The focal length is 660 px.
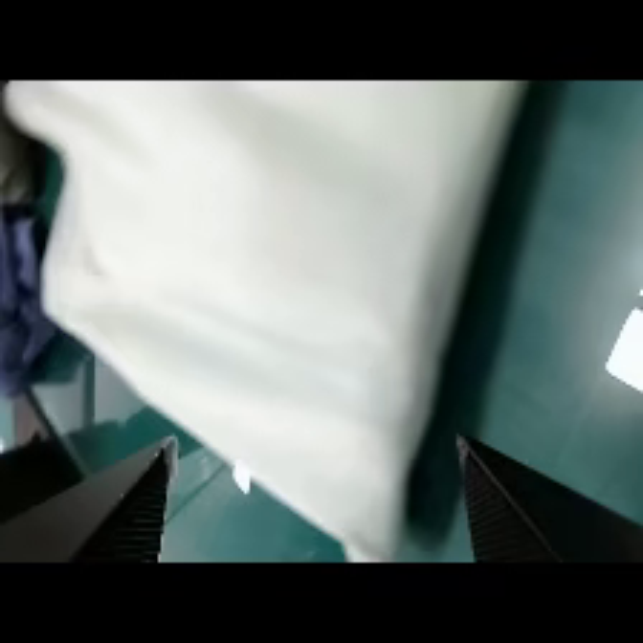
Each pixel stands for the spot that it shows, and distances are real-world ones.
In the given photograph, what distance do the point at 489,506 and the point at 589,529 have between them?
0.105 ft

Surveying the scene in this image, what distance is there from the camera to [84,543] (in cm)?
11.6

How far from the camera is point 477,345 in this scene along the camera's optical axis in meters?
0.206

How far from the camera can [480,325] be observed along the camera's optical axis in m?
0.204

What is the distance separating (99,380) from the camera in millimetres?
503

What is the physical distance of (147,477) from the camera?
144mm

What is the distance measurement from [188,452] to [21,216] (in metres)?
0.268

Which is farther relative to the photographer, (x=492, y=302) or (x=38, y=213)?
(x=38, y=213)

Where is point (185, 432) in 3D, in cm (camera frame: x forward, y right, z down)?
(39.5, -5.6, 4.5)

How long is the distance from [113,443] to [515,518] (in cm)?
42.0

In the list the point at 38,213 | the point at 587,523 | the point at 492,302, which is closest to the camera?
the point at 587,523

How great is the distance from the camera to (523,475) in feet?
0.462

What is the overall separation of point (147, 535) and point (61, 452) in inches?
20.58

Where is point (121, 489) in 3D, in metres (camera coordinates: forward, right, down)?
(0.134, -0.032, 0.027)

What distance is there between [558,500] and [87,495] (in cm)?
9.2

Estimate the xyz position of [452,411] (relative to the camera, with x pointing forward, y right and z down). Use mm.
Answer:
(221, 58, 18)

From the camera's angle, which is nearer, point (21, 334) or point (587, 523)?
point (587, 523)

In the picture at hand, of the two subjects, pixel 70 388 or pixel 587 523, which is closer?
pixel 587 523

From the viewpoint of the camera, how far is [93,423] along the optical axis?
1.775 ft

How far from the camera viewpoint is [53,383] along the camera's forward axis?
23.91 inches

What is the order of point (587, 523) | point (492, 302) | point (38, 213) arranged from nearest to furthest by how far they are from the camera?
point (587, 523) → point (492, 302) → point (38, 213)

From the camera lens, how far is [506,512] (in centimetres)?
13.5

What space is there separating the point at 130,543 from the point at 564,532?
0.275 feet
